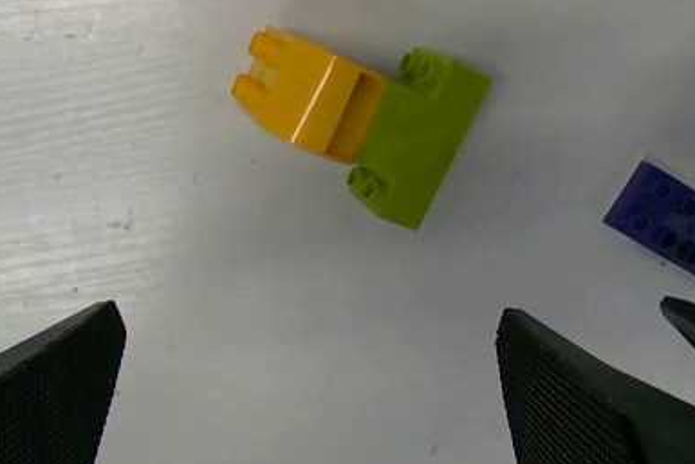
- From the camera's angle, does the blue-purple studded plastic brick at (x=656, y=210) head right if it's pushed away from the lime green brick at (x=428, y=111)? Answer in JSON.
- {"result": "yes"}
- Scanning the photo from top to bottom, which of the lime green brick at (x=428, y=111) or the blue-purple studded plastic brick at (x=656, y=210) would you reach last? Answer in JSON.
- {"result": "the blue-purple studded plastic brick"}
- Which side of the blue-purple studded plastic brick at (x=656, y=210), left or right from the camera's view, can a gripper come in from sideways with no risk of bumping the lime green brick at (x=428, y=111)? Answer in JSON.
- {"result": "right"}
